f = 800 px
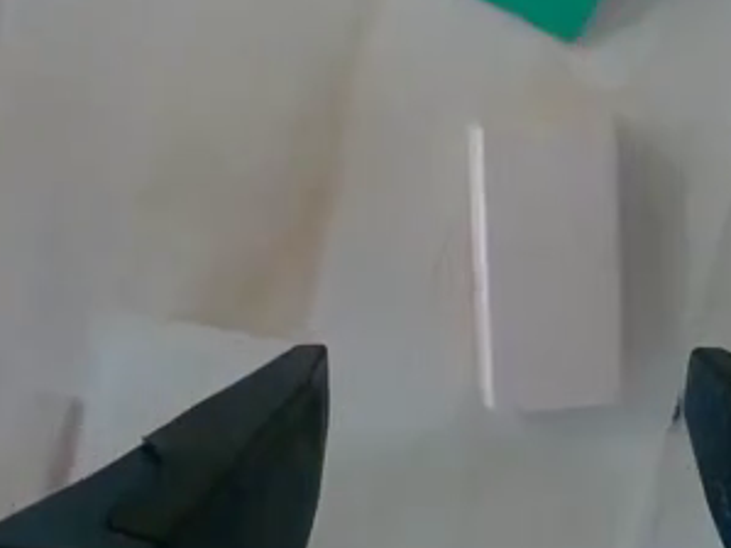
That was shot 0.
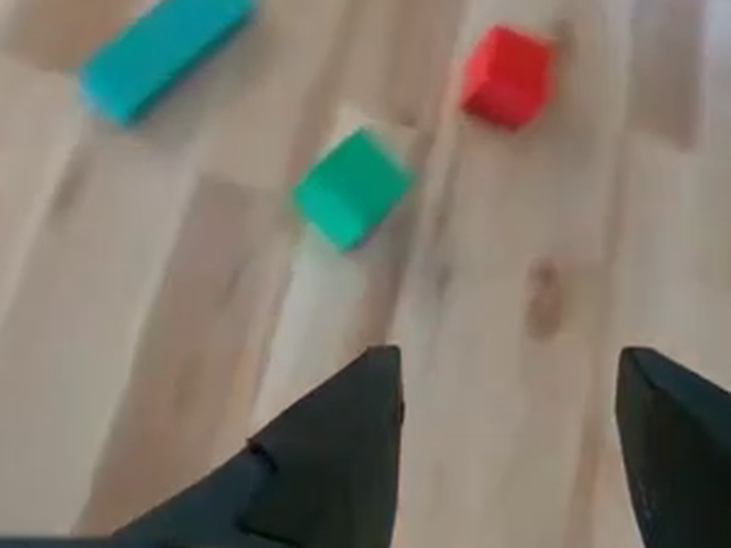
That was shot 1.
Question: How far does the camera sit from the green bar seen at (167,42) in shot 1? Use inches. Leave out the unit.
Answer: 11.7

